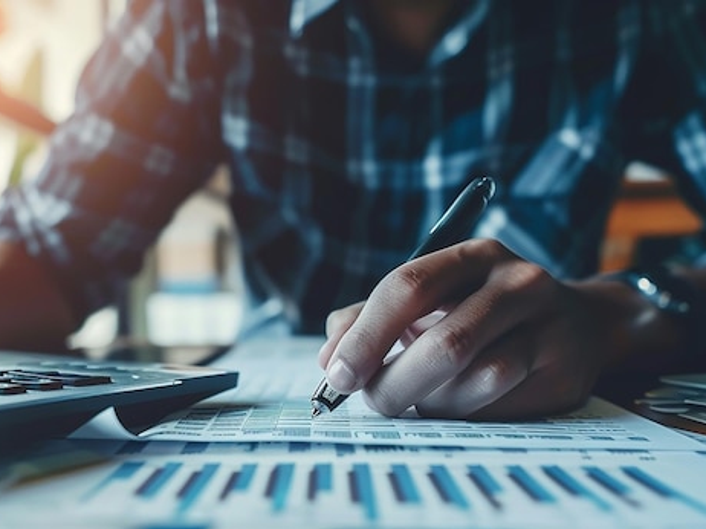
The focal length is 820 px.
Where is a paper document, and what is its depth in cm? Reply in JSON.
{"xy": [355, 421], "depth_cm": 27.6}
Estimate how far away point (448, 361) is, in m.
0.258
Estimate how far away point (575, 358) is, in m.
0.293
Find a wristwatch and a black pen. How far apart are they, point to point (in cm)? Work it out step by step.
Wristwatch: pixel (676, 305), depth ≈ 39.6 cm
Black pen: pixel (433, 242), depth ≈ 30.6 cm
Offset across the image ≈ 13.3 cm
Depth offset = 39.6 − 30.6 = 9.0 cm
Total distance = √(offset across the image² + depth offset²) = √(13.3² + 9.0²) = 16.1 cm
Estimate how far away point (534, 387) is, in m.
0.285
